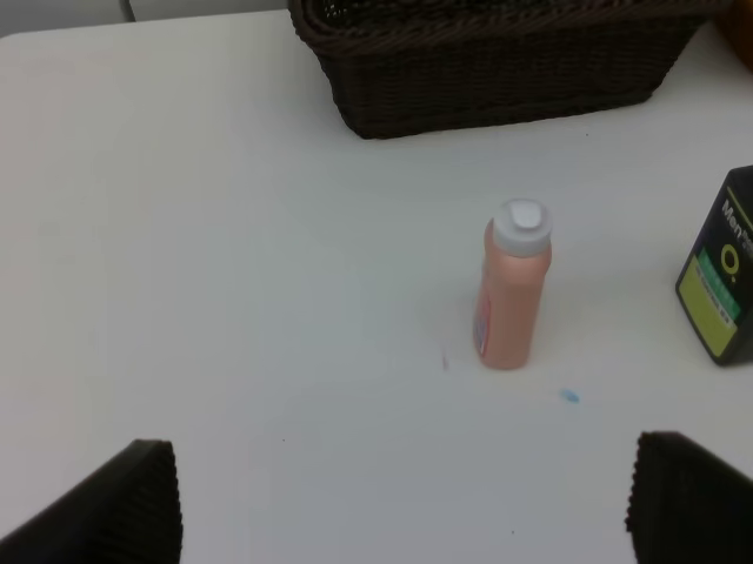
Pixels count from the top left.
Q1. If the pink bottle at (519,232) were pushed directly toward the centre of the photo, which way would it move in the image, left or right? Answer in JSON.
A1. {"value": "left"}

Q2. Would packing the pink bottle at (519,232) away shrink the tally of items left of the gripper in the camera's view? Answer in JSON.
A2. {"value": "no"}

